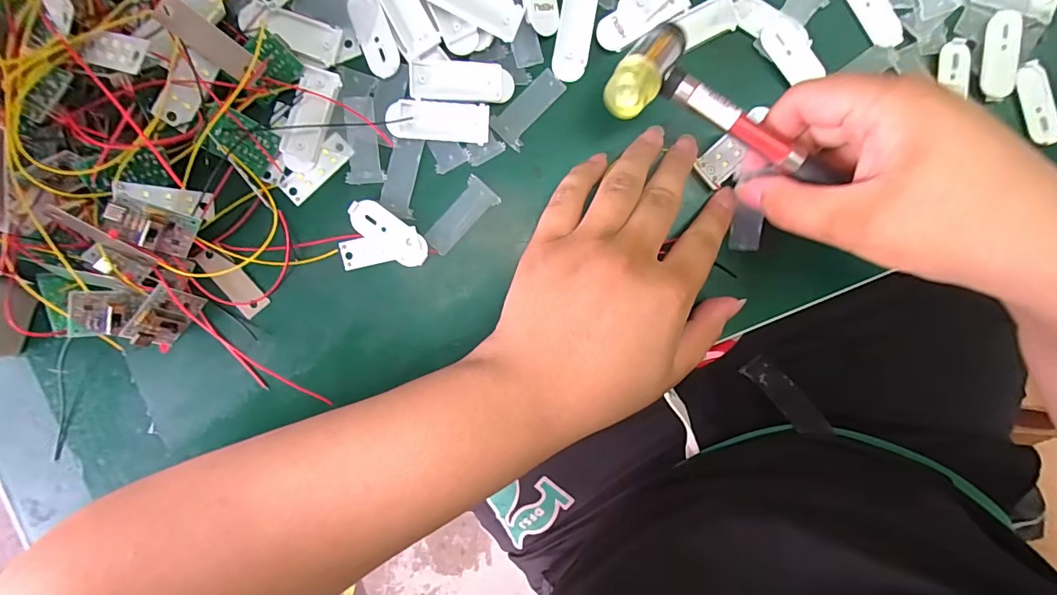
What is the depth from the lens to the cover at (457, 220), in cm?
27.3
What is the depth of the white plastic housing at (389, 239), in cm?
27.0
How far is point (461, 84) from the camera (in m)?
0.261
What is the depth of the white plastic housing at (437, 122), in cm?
26.7
